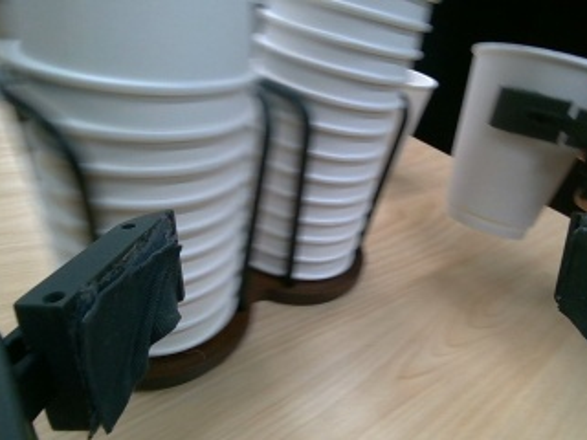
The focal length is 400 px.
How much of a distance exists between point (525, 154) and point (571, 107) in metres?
0.034

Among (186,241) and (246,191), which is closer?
(186,241)

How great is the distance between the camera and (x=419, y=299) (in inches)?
10.85

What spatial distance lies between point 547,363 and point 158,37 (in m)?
0.277

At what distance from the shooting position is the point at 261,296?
0.817 feet

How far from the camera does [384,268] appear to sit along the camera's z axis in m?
0.300

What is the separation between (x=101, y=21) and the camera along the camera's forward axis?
0.117m

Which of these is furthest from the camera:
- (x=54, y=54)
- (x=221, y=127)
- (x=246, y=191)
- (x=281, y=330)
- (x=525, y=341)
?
(x=525, y=341)

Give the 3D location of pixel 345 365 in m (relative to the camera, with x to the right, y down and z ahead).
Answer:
(0.029, 0.081, 0.219)

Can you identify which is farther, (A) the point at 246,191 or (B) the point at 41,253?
(B) the point at 41,253

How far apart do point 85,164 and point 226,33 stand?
0.062 meters

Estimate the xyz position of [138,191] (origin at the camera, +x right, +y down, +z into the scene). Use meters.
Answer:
(-0.053, -0.010, 0.142)

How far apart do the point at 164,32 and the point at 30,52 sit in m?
0.040

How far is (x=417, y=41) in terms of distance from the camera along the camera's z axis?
0.195 m

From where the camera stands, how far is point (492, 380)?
0.223m

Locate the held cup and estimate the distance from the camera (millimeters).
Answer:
(516, 138), 221 millimeters

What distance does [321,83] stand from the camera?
0.189 m

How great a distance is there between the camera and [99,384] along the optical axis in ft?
0.219
